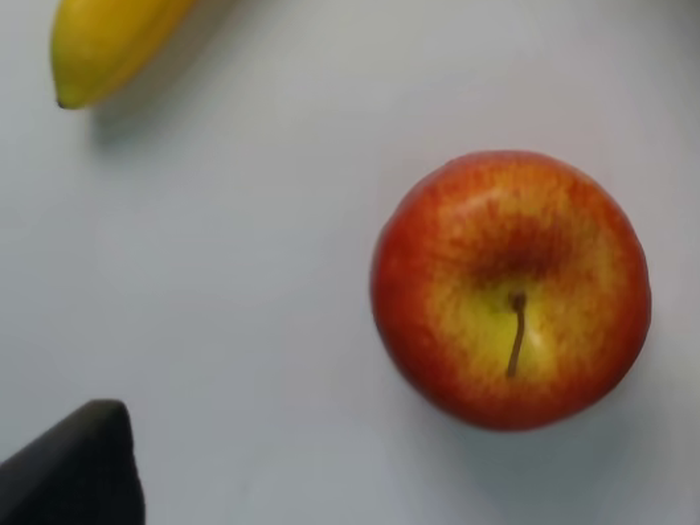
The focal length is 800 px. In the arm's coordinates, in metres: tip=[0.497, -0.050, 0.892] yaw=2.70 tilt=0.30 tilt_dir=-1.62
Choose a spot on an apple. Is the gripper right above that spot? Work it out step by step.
Apple: at (510, 283)
Going straight down, the gripper lands at: (465, 286)
Gap right in the image ≈ 0.011 m
Gap up in the image ≈ 0.000 m
Image right, in the arm's axes = (cos(yaw), sin(yaw)) = (cos(2.70), sin(2.70)) = (-0.904, 0.427)
Image up, in the arm's axes = (-sin(yaw), cos(yaw)) = (-0.427, -0.904)
Move = gap right × image right + gap up × image up = 0.011 × (-0.904, 0.427) + 0.000 × (-0.427, -0.904) = (-0.010, 0.005) m
Goal = tip + move = (0.497, -0.050) + (-0.010, 0.005) = (0.487, -0.045) m
Length of the move = √((-0.010)² + 0.005²) = 0.011 m
Lined up (within 0.02 m)? 0.011 < 0.02, so yes
